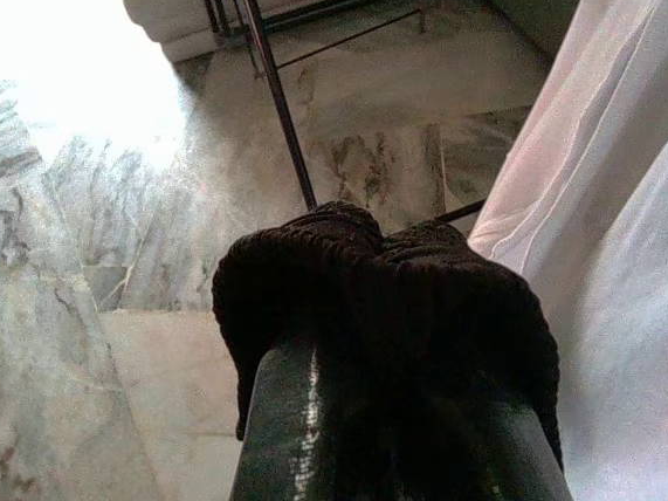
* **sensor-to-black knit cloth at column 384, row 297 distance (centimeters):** 6.0
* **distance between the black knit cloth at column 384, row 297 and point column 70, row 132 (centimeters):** 122.5
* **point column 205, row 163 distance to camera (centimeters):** 98.7
